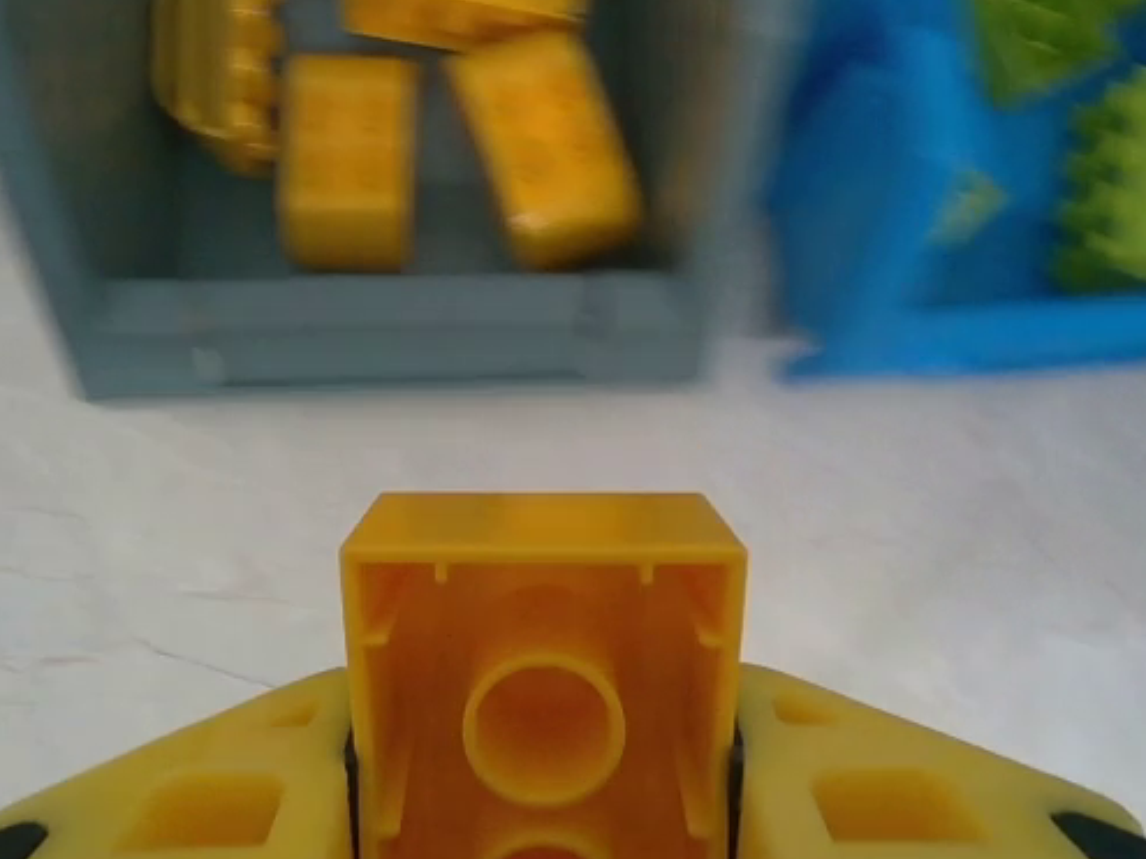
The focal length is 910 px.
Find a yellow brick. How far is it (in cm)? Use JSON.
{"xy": [346, 188], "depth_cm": 24.7}
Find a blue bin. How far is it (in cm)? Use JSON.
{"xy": [897, 121], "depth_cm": 17.7}
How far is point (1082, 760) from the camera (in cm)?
27.4
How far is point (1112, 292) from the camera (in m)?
0.27
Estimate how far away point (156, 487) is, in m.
0.26
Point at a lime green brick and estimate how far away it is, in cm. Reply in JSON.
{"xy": [1142, 142], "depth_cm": 26.0}
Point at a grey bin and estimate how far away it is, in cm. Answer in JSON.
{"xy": [170, 288], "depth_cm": 20.2}
